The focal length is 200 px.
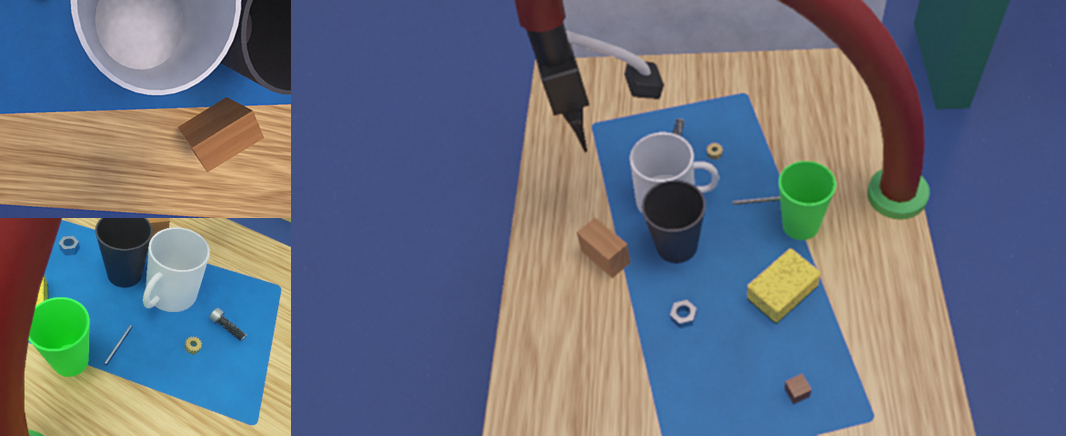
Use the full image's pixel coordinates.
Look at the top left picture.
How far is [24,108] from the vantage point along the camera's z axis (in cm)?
21.6

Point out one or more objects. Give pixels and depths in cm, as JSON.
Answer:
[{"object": "mug", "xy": [156, 17], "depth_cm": 20.2}, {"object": "block", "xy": [221, 132], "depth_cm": 19.7}]

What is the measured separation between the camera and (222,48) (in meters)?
0.123

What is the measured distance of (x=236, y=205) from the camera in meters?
0.301

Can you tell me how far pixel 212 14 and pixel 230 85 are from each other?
0.116 meters

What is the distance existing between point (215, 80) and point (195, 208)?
7.38 inches

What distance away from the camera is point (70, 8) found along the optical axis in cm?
19.4

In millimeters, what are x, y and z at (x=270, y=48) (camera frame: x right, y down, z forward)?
(118, -56, 191)

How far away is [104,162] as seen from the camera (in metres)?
0.249

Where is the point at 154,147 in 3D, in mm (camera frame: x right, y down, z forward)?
(11, 48, 252)

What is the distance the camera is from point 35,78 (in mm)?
209

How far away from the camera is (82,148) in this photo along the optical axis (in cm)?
23.9

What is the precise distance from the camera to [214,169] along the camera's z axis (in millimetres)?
275
